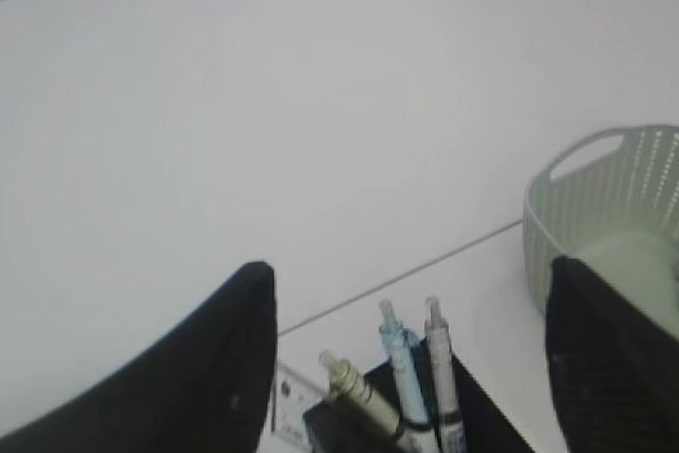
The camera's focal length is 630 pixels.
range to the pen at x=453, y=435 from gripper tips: 18 centimeters
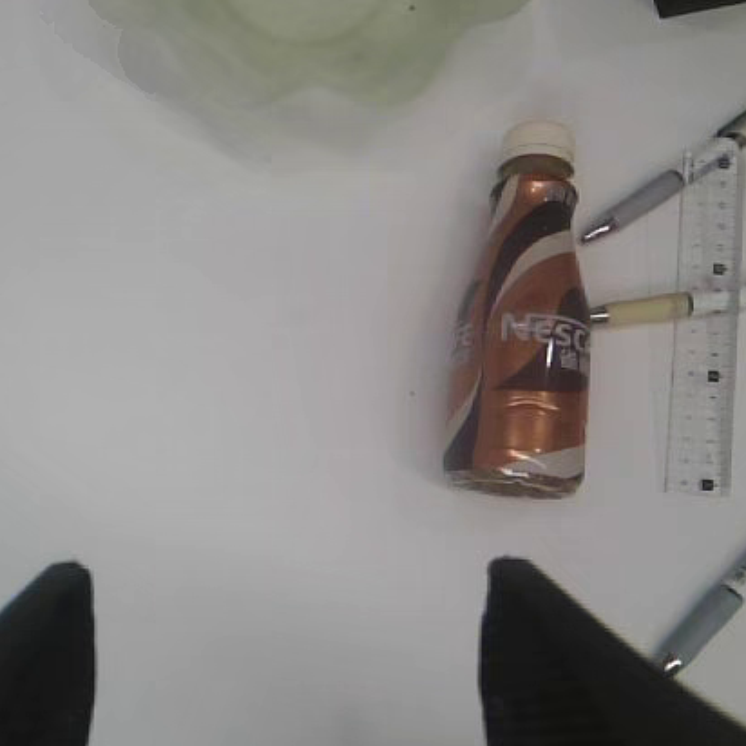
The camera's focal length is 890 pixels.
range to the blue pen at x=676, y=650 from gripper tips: 32 centimeters
